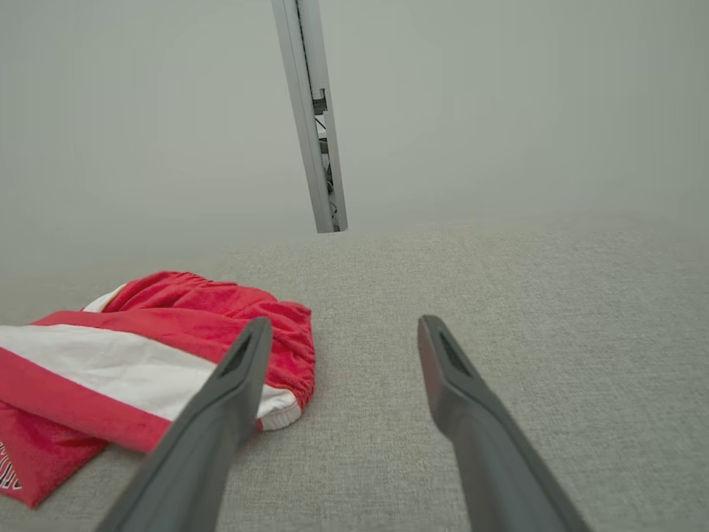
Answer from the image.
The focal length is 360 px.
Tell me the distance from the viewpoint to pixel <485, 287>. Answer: Pixel <485, 287> is at a depth of 0.301m.
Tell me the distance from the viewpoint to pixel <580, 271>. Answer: Pixel <580, 271> is at a depth of 0.312m.
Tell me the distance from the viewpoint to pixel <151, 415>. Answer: Pixel <151, 415> is at a depth of 0.171m.
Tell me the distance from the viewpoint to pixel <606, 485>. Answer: Pixel <606, 485> is at a depth of 0.159m.
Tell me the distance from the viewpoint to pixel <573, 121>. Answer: Pixel <573, 121> is at a depth of 0.652m.
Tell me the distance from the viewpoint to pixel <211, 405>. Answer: Pixel <211, 405> is at a depth of 0.072m.
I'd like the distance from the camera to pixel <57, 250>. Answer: The distance between the lens and pixel <57, 250> is 0.768m.
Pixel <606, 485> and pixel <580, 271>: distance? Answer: A string stretched from pixel <606, 485> to pixel <580, 271> would measure 0.194m.
